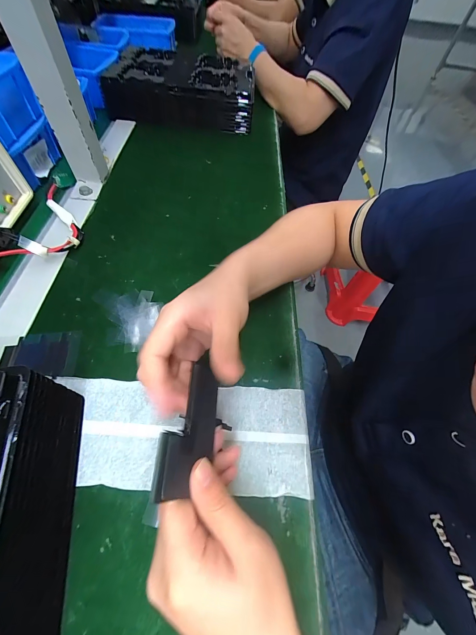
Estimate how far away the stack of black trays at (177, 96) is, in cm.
54.2
